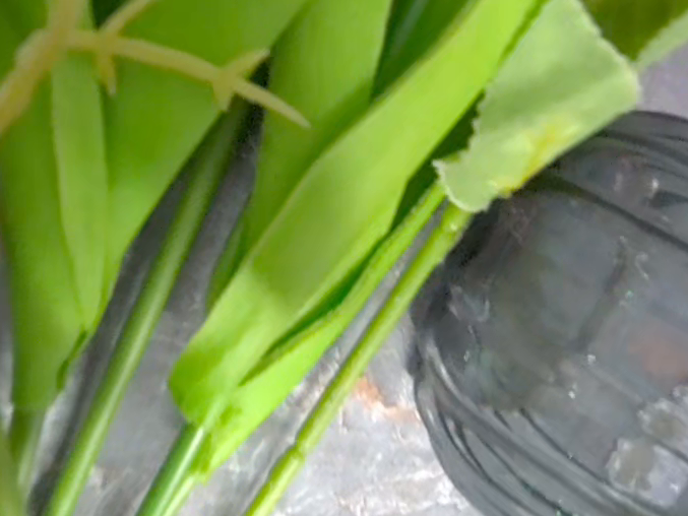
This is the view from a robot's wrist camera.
(1) Pixel [189, 89] is less than 4.4 cm from camera, true?
A. No
B. Yes
Solution: A
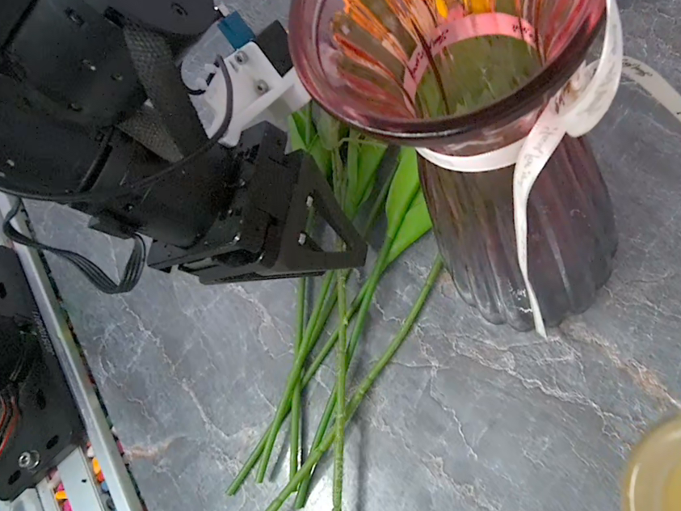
(2) Pixel [273, 112] is less than 19 cm from camera, true?
A. No
B. Yes
Solution: A
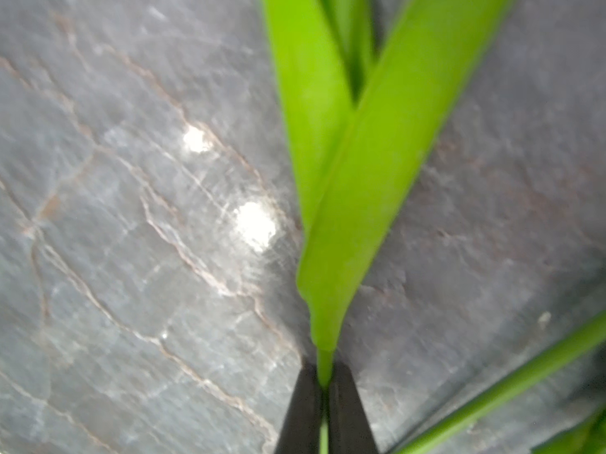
(3) Pixel [571, 453] is less than 3 cm from camera, true?
A. No
B. Yes
Solution: A
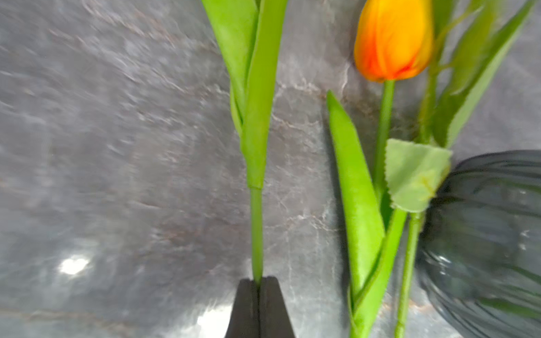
(4) Pixel [218, 202] is less than 20 cm from camera, true?
A. Yes
B. No
Solution: A
